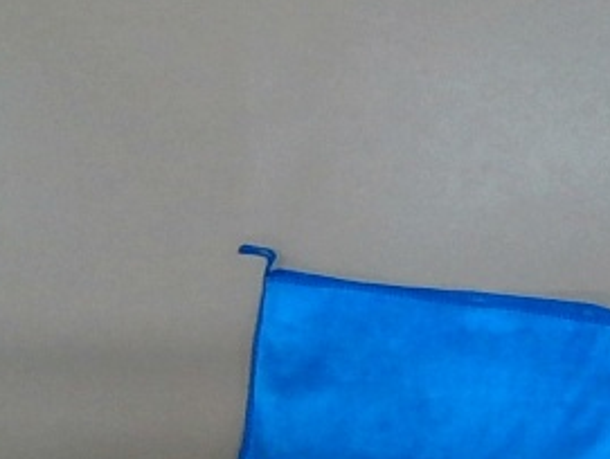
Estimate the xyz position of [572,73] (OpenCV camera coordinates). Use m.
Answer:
(0.185, -0.108, 0.596)

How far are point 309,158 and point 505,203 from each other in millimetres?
141

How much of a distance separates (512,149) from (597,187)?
0.214 ft

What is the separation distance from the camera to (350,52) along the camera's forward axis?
2.019 ft

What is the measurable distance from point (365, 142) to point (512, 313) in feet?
0.518

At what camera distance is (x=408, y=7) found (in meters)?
0.610

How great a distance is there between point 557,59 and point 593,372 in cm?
21.9

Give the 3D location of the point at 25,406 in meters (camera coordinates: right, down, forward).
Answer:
(-0.203, 0.130, 0.649)

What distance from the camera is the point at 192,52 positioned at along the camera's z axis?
630mm

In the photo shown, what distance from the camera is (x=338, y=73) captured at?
617 mm

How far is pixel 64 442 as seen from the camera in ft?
2.120

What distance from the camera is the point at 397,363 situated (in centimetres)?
61.2

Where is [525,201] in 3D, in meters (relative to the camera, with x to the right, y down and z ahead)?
(0.154, -0.020, 0.602)

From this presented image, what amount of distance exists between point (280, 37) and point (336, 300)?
187 millimetres

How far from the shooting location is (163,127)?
63.3 centimetres

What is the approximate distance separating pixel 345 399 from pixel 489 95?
236 mm

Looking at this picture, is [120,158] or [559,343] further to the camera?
[120,158]

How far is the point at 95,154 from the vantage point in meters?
0.640

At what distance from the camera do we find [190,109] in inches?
24.83
